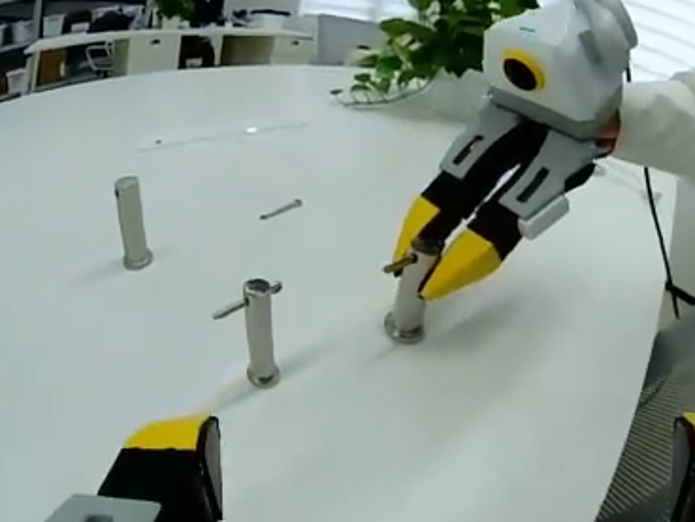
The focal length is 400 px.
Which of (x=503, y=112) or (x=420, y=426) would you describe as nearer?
(x=420, y=426)

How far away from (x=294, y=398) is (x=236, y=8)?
577.7cm

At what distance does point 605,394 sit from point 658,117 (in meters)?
0.20

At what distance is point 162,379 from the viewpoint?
203mm

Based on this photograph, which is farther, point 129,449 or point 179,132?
point 179,132

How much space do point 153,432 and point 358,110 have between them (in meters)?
0.77

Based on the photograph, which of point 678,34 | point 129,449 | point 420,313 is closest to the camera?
point 129,449

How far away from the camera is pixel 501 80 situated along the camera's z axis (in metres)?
0.20

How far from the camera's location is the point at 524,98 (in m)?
0.20

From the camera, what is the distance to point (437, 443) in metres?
0.19

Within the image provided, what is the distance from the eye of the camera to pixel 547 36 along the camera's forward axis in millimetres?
155

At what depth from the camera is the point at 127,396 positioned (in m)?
0.19

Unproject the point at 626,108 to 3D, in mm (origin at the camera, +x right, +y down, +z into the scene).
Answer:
(174, -100, 196)

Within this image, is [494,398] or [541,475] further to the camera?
[494,398]

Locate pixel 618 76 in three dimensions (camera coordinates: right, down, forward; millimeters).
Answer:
(145, -104, 165)

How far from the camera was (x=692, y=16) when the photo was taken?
49.85 inches

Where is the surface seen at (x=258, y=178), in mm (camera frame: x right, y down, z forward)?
(-101, -90, 432)

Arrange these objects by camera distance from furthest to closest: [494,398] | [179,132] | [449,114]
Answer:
[449,114] → [179,132] → [494,398]

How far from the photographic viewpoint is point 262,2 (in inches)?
163.46

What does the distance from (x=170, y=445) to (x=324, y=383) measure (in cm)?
13.8

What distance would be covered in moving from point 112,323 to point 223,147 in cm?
32.2

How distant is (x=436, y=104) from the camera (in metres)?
0.86

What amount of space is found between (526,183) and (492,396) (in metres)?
0.13
